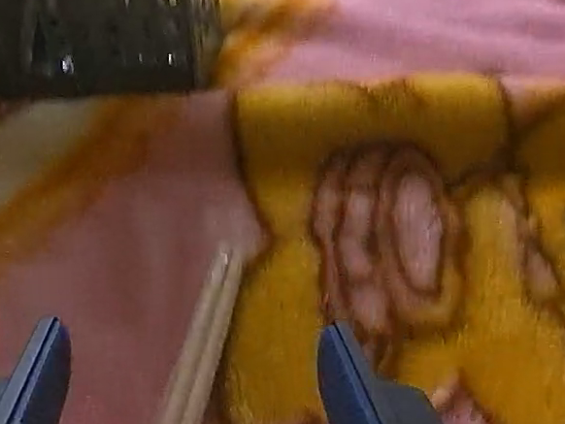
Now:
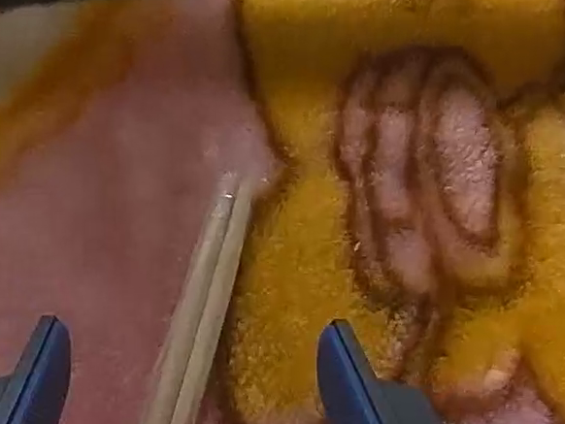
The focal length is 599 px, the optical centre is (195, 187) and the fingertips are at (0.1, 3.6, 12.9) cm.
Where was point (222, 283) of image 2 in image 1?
[220, 325]
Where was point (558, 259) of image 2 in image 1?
[493, 305]
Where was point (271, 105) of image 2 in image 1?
[258, 190]
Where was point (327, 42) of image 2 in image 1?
[306, 138]
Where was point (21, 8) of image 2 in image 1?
[47, 101]
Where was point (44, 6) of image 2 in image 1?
[66, 101]
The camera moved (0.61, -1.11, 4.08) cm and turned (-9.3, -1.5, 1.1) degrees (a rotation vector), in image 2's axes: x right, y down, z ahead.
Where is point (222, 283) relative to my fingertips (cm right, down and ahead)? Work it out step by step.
Same point in image 1: (220, 325)
Lens distortion: small
Corrected for the turn = (220, 325) rotated by (9.3, 1.5, -1.1) degrees = (237, 225)
Parallax in y = 225 - 283 = -58 px
Pixels from centre = 225 - 187 = 38 px
Depth = (focal length · move down - pixels from centre · move ahead) / parallax = (599 · (-1.11) - 38 · 4.08) / (-58) = (-664.89 - 155.04) / (-58) = -819.93 / (-58) = 14.1 cm
Right of the camera = (x - centre x) · depth / focal length = (222 - 195) · 14.1 / 599 = 0.6 cm
Down from the camera = (y - centre y) · depth / focal length = (283 - 187) · 14.1 / 599 = 2.3 cm
From the fingertips = (right, down, depth) - fingertips = (0.6, 2.3, 14.1) - (0.1, 3.6, 12.9) = (0.5, -1.3, 1.2) cm
Between the fingers? maybe
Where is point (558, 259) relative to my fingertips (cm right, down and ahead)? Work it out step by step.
Same point in image 1: (493, 305)
Lens distortion: too large to triangulate
Depth by eye ≈ 13.6 cm
Right of the camera ≈ 9.6 cm
Down from the camera ≈ 1.9 cm
From the fingertips = (right, down, depth) - fingertips = (9.6, 1.9, 13.6) - (0.1, 3.6, 12.9) = (9.5, -1.7, 0.7) cm
Between the fingers? no
